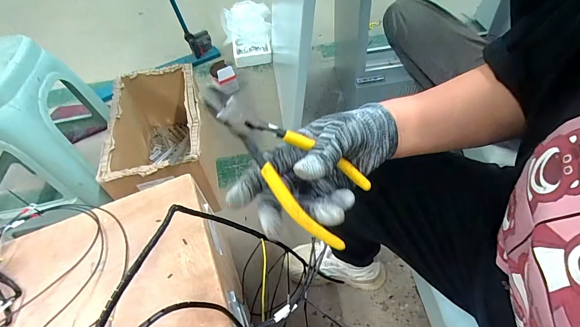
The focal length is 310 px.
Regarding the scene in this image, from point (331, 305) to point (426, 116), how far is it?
57.2cm

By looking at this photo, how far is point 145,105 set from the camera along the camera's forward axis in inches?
41.77

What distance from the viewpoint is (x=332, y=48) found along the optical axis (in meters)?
1.486

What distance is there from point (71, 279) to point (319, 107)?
3.213ft

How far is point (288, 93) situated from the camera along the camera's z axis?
1.496 meters

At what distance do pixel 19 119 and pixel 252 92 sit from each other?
89.7 centimetres

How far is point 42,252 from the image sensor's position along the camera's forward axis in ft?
1.898

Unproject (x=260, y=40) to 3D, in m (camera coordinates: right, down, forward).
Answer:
(-0.132, -0.552, 1.379)

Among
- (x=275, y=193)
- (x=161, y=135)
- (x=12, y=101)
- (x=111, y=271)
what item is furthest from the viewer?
(x=161, y=135)

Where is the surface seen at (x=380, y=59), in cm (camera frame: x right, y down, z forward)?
(40.7, -47.2, 139.1)

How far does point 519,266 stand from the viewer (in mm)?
246

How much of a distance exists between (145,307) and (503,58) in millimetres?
606

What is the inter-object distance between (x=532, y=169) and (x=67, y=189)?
95.6 centimetres

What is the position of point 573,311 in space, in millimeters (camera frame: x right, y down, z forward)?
(163, 85, 177)

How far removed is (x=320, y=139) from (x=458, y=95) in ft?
0.606

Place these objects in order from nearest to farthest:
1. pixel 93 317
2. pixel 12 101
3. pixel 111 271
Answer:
pixel 93 317, pixel 111 271, pixel 12 101

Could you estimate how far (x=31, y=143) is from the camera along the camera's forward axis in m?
0.712

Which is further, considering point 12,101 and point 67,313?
point 12,101

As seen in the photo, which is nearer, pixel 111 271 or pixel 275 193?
pixel 275 193

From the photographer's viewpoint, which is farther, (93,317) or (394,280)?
(394,280)

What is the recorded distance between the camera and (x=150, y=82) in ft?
3.341

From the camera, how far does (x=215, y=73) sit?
1311 mm

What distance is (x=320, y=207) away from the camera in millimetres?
259
